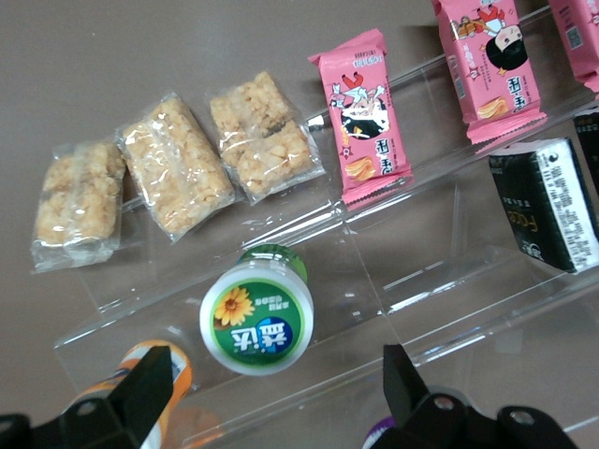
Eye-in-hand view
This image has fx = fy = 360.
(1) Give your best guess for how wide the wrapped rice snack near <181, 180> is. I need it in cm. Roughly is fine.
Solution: To fit around the wrapped rice snack near <181, 180>, the fingers should spread 7 centimetres.
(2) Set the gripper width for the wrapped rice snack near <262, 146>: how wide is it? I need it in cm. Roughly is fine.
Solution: The breadth of the wrapped rice snack near <262, 146> is about 7 centimetres.
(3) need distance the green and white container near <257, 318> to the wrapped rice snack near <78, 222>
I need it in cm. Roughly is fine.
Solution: A straight line from the green and white container near <257, 318> to the wrapped rice snack near <78, 222> would be 20 centimetres long.
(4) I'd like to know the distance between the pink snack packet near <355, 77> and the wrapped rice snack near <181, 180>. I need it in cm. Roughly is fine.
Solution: From the pink snack packet near <355, 77> to the wrapped rice snack near <181, 180> it is 16 centimetres.
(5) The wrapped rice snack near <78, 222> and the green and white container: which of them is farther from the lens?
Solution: Of the wrapped rice snack near <78, 222> and the green and white container, the camera is farther from the wrapped rice snack.
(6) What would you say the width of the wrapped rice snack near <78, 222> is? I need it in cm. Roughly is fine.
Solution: The estimated width of the wrapped rice snack near <78, 222> is 6 centimetres.
